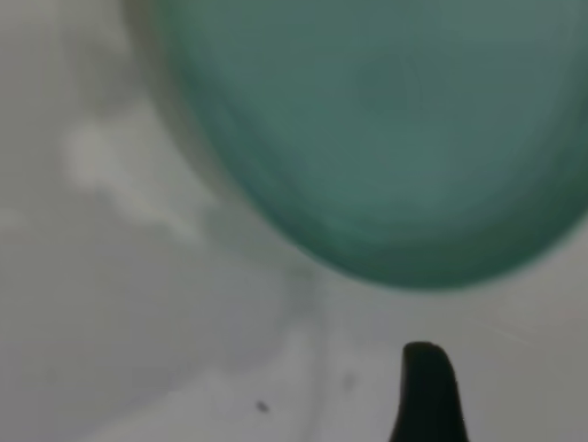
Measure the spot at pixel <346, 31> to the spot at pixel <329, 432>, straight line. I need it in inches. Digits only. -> 5.7
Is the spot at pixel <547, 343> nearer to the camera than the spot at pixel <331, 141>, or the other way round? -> spot at pixel <331, 141>
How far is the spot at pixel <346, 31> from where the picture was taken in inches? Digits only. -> 9.6
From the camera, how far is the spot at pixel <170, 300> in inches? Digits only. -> 9.2
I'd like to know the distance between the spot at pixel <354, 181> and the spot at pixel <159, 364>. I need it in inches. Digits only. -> 3.6
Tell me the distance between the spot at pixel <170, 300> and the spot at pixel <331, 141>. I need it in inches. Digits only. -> 3.1
